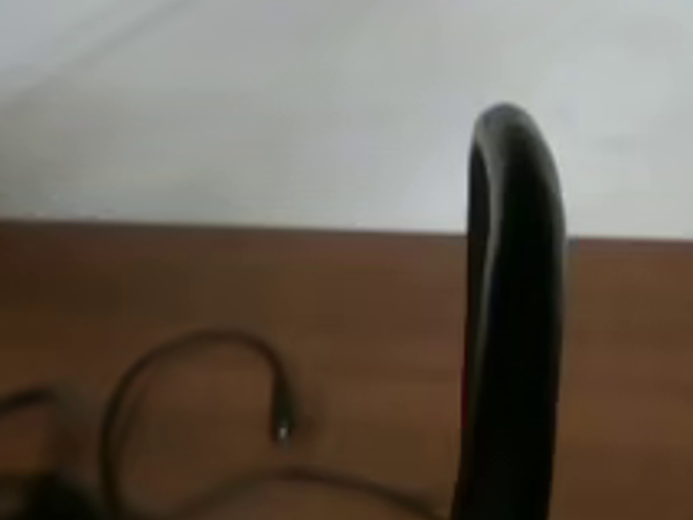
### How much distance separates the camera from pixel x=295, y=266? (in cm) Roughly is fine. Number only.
78

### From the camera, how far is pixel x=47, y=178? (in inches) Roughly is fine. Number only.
33

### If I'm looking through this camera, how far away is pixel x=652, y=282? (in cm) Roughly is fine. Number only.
69

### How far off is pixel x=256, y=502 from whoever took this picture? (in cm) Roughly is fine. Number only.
68

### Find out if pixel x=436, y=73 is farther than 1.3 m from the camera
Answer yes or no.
No

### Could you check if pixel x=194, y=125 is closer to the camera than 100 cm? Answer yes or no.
Yes

